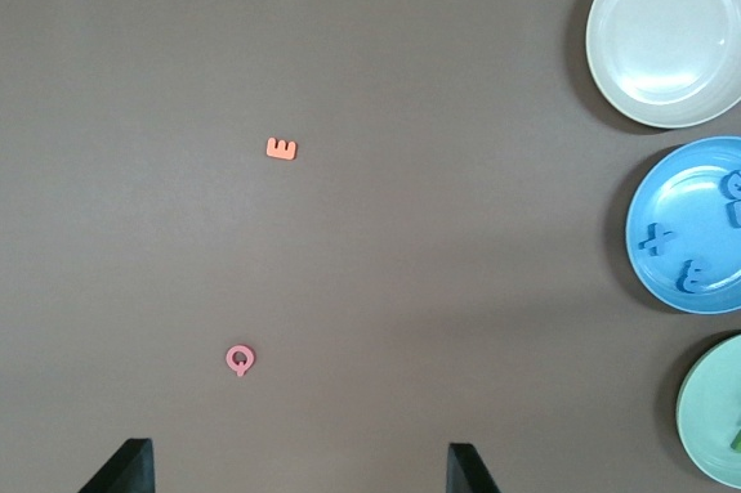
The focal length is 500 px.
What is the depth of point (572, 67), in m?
0.556
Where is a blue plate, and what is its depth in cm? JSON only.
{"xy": [677, 207], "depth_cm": 56.6}
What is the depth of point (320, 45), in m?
0.558
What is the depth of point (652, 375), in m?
0.600
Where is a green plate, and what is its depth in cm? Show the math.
Location: (704, 409)
Endpoints: (708, 350), (708, 475)
Apparent size = 475 − 350 = 125 px
Real size ≈ 15.2 cm
Depth = focal length × real size / apparent size = 500 × 15.2 / 125 = 60.8 cm
